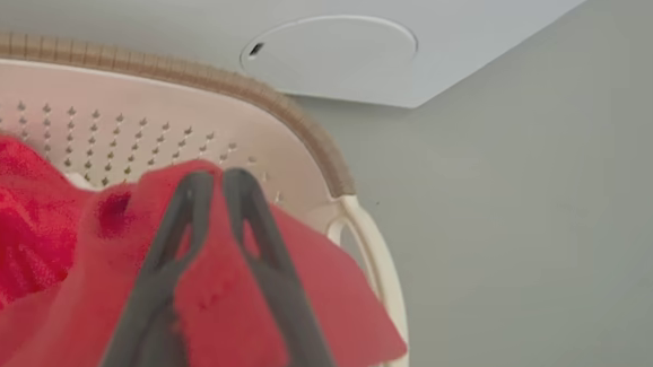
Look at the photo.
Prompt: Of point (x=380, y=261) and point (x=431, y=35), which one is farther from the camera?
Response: point (x=431, y=35)

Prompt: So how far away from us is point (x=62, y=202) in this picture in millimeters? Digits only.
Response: 273

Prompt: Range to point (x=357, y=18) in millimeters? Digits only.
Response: 333

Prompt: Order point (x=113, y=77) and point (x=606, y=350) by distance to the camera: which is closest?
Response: point (x=113, y=77)

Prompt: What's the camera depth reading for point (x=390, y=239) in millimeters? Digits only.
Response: 475

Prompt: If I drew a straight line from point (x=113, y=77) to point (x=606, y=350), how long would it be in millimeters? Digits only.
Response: 477

